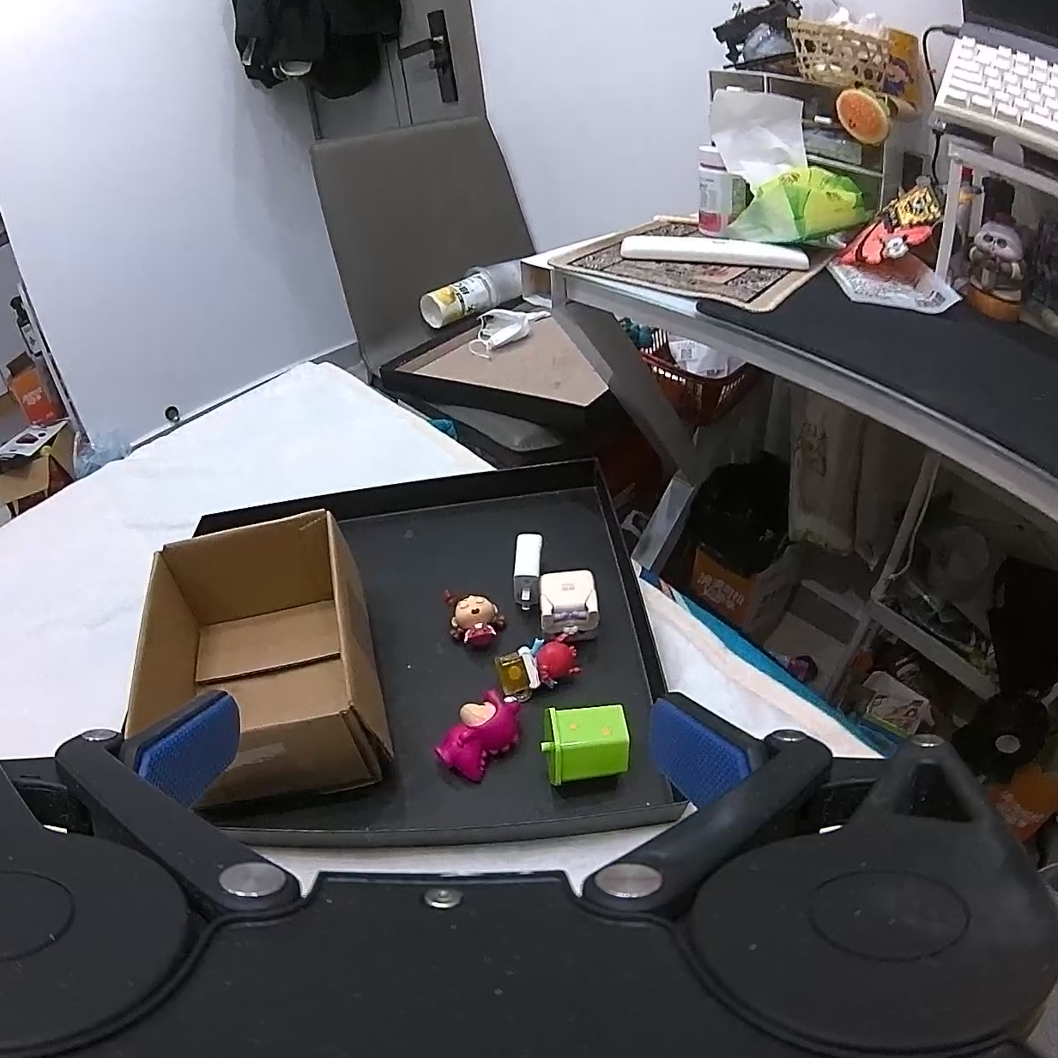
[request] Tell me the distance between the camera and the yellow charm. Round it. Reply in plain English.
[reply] Along the camera's viewing axis, the yellow charm is 44 centimeters out.
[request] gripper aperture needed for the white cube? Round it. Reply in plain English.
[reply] To fit around the white cube, the fingers should spread 4 centimeters.
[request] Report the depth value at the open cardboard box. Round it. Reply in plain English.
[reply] The camera sees the open cardboard box at a depth of 49 centimeters.
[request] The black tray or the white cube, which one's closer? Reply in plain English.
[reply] Weighing the white cube against the black tray for camera distance, the nearer is the white cube.
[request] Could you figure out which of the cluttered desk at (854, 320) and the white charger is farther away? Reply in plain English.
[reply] Between the cluttered desk and the white charger, the one lying at greater depth is the white charger.
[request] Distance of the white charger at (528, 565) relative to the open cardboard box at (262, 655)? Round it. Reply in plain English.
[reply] The distance from the open cardboard box to the white charger is 22 centimeters.
